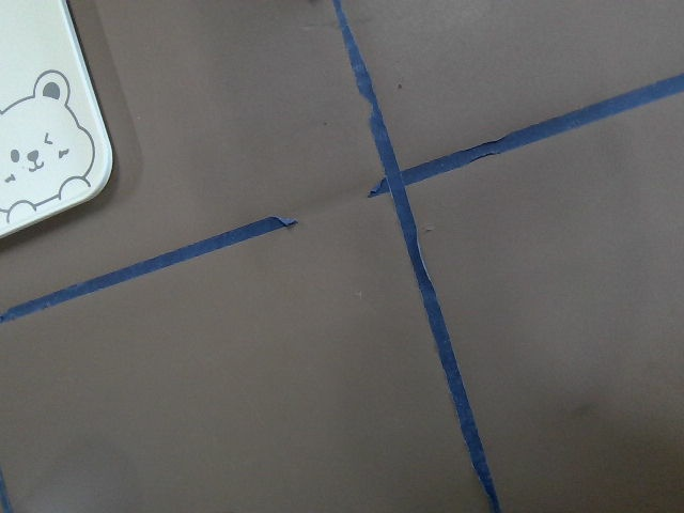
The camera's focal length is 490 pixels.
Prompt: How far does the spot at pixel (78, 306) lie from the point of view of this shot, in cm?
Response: 39 cm.

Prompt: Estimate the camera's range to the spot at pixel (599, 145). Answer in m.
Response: 0.29 m.

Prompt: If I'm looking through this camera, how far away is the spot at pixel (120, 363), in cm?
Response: 38 cm.

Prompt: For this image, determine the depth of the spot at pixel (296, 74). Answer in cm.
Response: 34 cm.

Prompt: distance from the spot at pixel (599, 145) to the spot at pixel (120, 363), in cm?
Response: 37 cm.

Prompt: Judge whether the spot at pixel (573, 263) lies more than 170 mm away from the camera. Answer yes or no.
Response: Yes.

